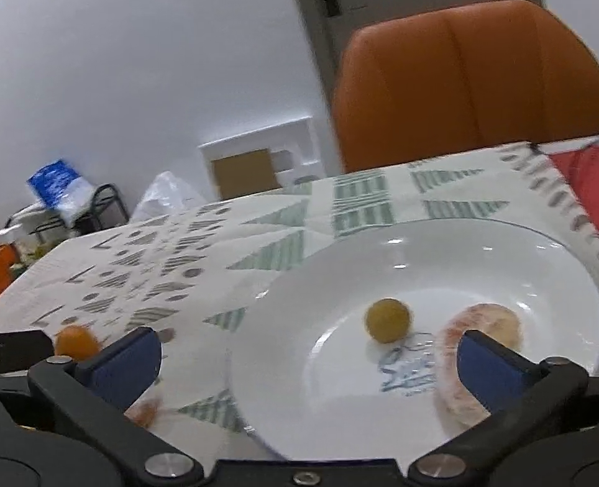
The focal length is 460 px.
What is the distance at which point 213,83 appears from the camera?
5.669 feet

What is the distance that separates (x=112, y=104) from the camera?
5.985ft

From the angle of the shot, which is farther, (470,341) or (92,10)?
(92,10)

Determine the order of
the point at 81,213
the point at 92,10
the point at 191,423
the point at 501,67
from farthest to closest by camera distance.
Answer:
the point at 81,213, the point at 92,10, the point at 501,67, the point at 191,423

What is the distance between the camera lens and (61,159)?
1.987 m

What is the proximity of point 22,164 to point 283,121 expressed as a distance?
137.7cm

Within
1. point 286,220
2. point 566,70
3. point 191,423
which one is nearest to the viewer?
point 191,423

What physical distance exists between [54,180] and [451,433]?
2.073m

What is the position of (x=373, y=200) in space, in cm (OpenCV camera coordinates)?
(7.4, -4.3, 45.9)

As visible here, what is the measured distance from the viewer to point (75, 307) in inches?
17.56

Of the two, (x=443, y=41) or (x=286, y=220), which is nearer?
(x=286, y=220)

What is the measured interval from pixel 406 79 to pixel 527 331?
573 mm

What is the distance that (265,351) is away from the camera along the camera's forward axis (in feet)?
0.891

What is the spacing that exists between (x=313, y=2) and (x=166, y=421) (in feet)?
5.233

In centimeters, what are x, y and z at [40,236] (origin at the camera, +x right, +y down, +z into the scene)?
(-128.0, -2.3, 203.9)

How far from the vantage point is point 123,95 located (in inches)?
70.75

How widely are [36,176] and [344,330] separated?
1962mm

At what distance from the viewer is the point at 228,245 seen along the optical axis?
0.468m

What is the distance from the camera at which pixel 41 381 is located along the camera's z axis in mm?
76

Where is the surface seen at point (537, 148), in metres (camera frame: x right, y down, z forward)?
(0.254, -0.099, 0.441)

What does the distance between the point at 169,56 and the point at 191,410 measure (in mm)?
1709

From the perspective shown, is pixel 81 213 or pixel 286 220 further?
pixel 81 213

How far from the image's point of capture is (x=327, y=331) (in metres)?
0.300
